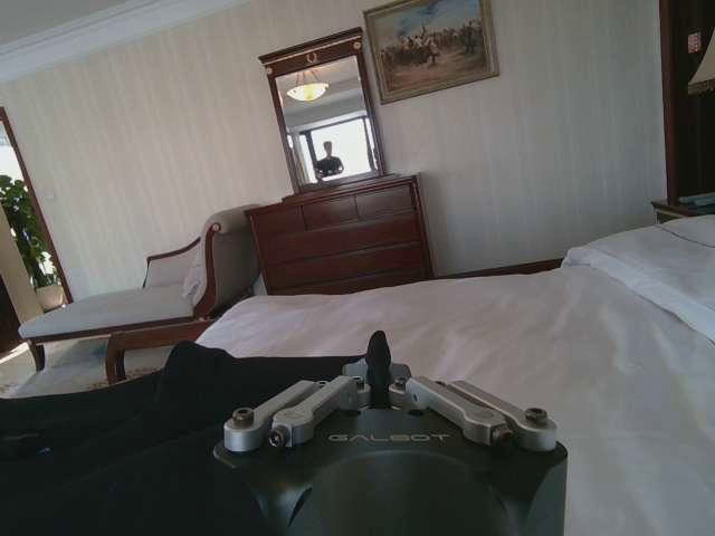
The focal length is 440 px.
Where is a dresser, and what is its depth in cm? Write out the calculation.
Position in the image: (343, 239)
Edges: (258, 254), (425, 225)
Span in pixels = sqrt((425 - 258)^2 + (254 - 225)^2) = 169 px
Physical span: about 113.3 cm
Depth = focal length * physical span / span in pixels = 440 * 113.3 / 169 = 295.0 cm
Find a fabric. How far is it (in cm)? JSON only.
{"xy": [137, 306], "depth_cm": 303.5}
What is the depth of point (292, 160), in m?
3.211
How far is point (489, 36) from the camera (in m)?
2.805
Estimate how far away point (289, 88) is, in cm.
310.3
